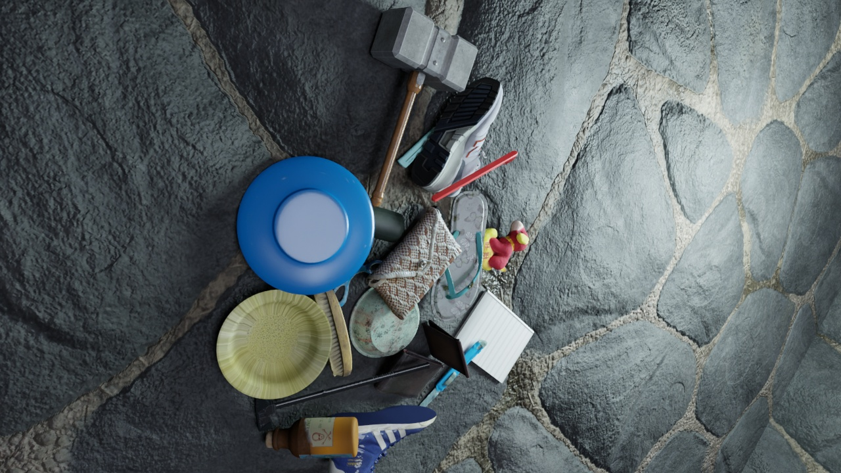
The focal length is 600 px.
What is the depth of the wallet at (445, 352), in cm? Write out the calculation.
Opposite edges: (422, 323), (468, 377)
Physical span parallel to the image plane ≈ 14.1 cm
Apparent span = sqrt((468 - 422)^2 + (377 - 323)^2) = 71 px
Depth = focal length * physical span / apparent span = 600 * 14.1 / 71 = 119.2 cm
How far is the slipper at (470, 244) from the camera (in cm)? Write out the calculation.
Opposite edges: (477, 191), (447, 321)
Physical span parallel to the image plane ≈ 26.3 cm
Apparent span = sqrt((477 - 447)^2 + (321 - 191)^2) = 133 px
Depth = focal length * physical span / apparent span = 600 * 26.3 / 133 = 118.6 cm
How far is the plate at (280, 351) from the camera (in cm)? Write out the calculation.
Opposite edges: (216, 344), (331, 344)
Physical span parallel to the image plane ≈ 19.1 cm
Apparent span = 331 - 216 = 115 px
Depth = focal length * physical span / apparent span = 600 * 19.1 / 115 = 99.7 cm
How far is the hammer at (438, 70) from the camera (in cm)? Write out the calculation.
Opposite edges: (433, 21), (373, 205)
Physical span parallel to the image plane ≈ 32.9 cm
Apparent span = sqrt((433 - 373)^2 + (205 - 21)^2) = 194 px
Depth = focal length * physical span / apparent span = 600 * 32.9 / 194 = 101.8 cm
